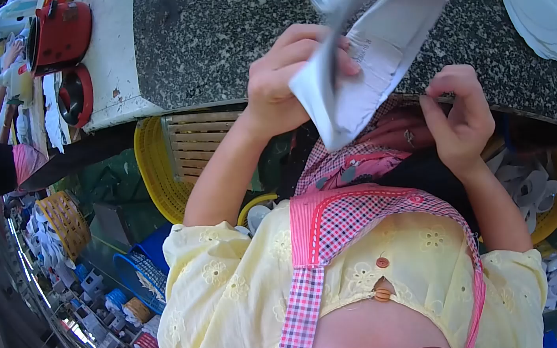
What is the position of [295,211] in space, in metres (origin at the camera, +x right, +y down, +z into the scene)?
(0.018, 0.039, 0.249)

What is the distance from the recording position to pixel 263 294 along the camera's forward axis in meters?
0.19

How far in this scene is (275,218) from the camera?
10.76 inches

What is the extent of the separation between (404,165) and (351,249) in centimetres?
21.2

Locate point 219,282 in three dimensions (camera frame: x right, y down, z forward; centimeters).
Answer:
(-5.8, 10.2, 20.7)

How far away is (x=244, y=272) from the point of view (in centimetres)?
20.6

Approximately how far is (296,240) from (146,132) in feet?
3.67

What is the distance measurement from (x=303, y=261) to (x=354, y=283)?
0.167ft

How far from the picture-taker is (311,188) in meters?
0.40

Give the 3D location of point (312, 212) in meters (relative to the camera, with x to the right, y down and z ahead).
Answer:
(0.034, 0.040, 0.243)

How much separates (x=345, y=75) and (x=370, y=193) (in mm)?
146

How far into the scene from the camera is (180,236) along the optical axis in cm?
26.0

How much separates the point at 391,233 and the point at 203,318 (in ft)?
0.66

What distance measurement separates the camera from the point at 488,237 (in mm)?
220

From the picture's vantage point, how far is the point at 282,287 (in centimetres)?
19.8

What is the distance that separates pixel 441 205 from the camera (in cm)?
18.5

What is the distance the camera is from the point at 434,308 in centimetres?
14.8
